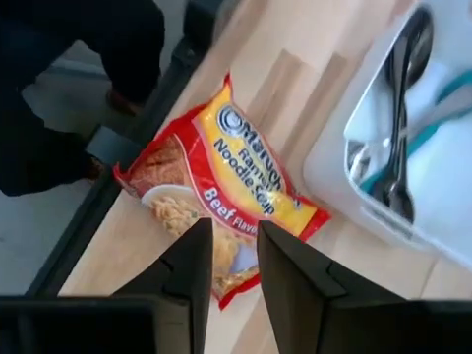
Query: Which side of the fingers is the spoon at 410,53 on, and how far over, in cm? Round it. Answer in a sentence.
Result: Lining my fingers up with the spoon at 410,53 takes a sideways move of 16 centimeters to the right.
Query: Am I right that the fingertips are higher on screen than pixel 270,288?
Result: Yes.
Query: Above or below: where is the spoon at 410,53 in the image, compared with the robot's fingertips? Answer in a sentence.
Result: In the image, the spoon at 410,53 is above the robot's fingertips.
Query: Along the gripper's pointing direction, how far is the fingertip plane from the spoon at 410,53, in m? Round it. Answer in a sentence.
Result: The axial distance from the jaws to the spoon at 410,53 is 0.20 meters.
